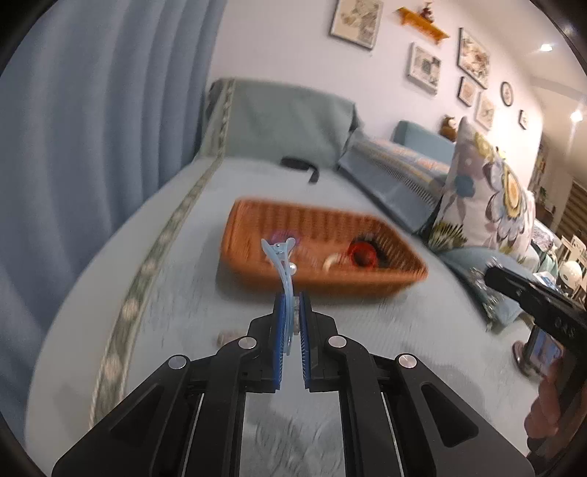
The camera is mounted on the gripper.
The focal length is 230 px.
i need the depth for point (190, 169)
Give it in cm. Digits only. 79.4
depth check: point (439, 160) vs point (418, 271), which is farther point (439, 160)
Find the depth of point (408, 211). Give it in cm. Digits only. 64.0
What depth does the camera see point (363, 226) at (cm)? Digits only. 42.6
